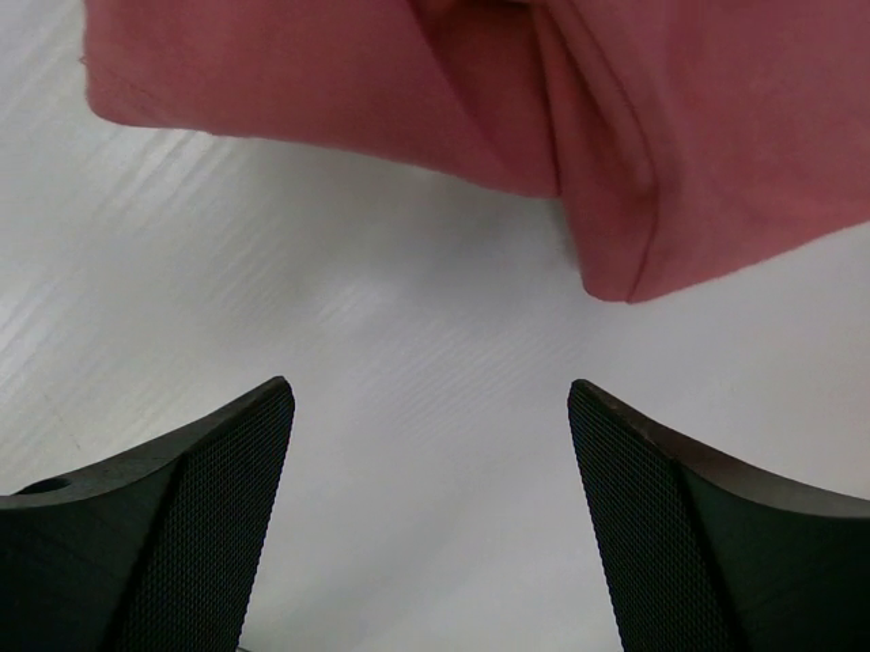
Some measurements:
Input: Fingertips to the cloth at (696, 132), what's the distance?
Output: 0.101 m
